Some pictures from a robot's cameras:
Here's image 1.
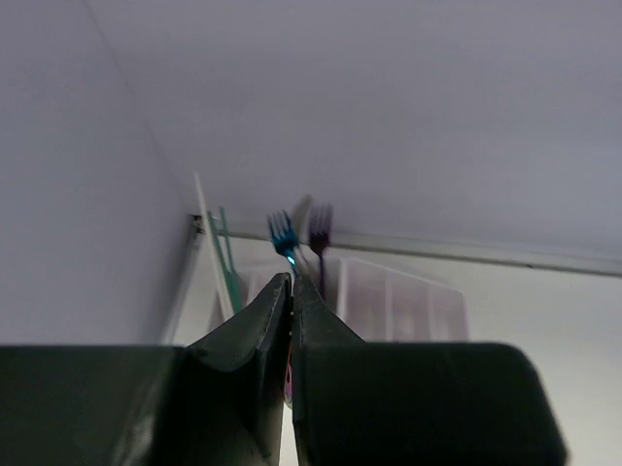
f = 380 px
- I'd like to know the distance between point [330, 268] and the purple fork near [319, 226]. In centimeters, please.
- 4.9 centimeters
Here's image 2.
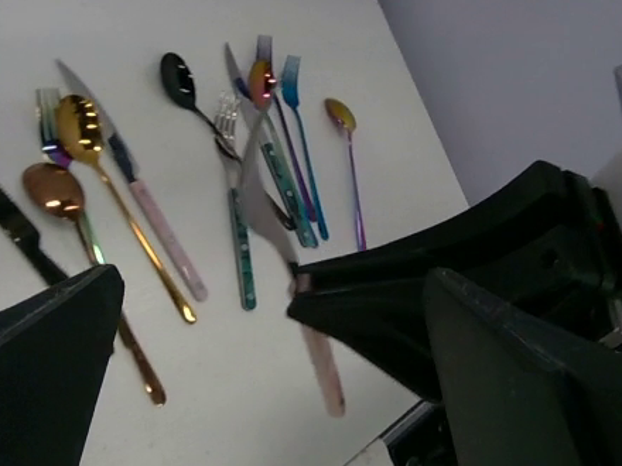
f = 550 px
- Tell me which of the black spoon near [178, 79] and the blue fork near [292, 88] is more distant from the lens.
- the blue fork
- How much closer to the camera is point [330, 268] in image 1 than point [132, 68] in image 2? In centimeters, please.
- 8.6 centimeters
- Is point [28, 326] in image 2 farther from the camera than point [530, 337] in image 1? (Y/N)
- N
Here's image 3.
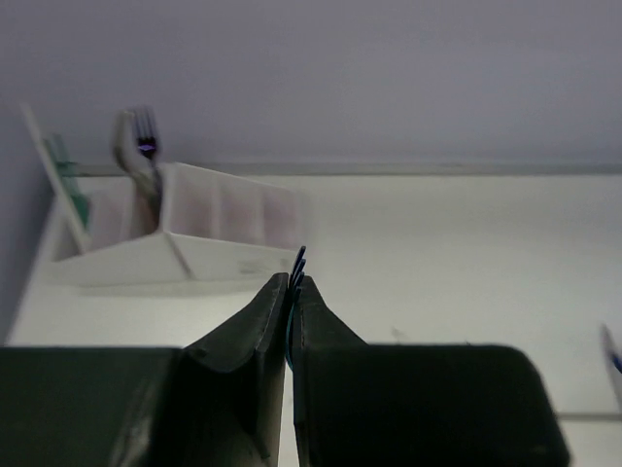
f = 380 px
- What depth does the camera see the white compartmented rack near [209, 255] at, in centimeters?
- 43.5 centimeters
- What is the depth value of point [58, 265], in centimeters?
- 44.5 centimeters
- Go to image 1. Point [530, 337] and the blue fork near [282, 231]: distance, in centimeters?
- 35.7 centimeters
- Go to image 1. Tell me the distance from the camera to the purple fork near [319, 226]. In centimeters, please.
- 38.8 centimeters
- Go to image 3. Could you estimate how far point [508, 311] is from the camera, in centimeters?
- 51.7 centimeters
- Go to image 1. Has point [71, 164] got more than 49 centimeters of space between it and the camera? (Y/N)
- N
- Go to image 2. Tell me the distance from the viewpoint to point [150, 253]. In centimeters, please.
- 44.7 centimeters
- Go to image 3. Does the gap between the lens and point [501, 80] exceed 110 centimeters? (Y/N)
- N
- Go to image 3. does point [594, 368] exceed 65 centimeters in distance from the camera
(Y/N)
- N
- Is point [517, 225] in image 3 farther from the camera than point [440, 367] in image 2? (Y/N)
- Y
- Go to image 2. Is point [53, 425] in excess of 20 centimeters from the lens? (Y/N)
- N
